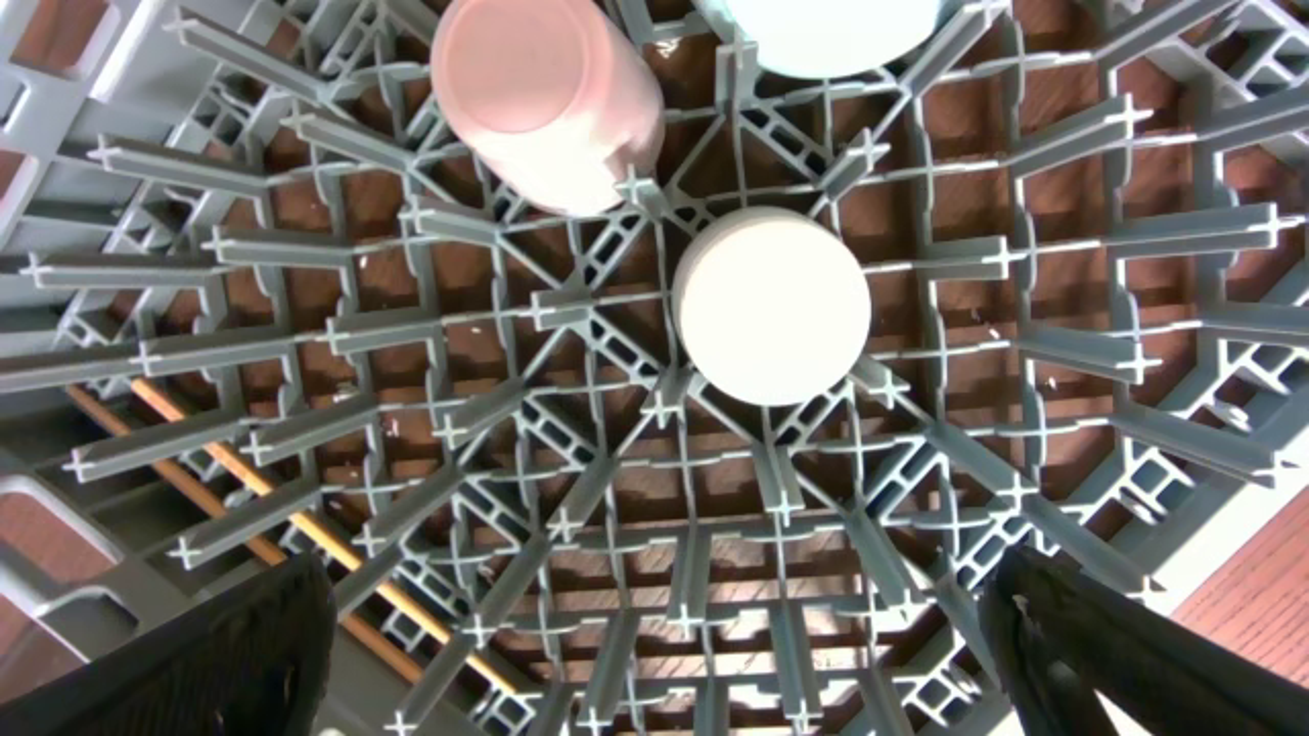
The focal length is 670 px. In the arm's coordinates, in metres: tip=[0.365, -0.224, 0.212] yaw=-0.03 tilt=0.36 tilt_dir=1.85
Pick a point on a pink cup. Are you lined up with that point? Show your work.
Pink cup: at (543, 80)
Where the gripper would land: (702, 403)
Gap right in the picture ≈ -0.043 m
Gap up in the picture ≈ 0.109 m
Picture right, in the arm's axes = (cos(yaw), sin(yaw)) = (cos(-0.03), sin(-0.03)) = (1.000, -0.030)
Picture up, in the arm's axes = (-sin(yaw), cos(yaw)) = (0.030, 1.000)
Move = gap right × picture right + gap up × picture up = -0.043 × (1.000, -0.030) + 0.109 × (0.030, 1.000) = (-0.040, 0.110) m
Target = tip + move = (0.365, -0.224) + (-0.040, 0.110) = (0.325, -0.114) m
Distance to move = √((-0.040)² + 0.110²) = 0.117 m
Lined up (within 0.02 m)? 0.117 ≥ 0.02, so no
